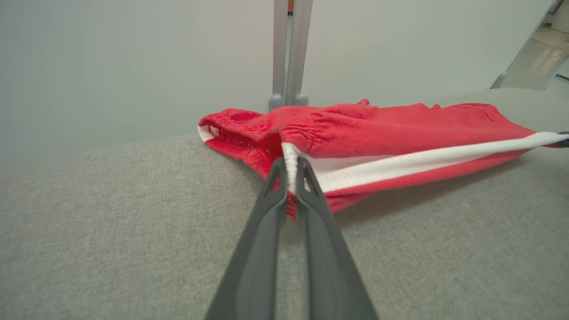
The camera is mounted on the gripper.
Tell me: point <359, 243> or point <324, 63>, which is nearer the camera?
point <359, 243>
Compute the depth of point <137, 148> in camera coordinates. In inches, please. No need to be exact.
9
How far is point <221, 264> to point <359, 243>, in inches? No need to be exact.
4
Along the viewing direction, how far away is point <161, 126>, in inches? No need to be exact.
20
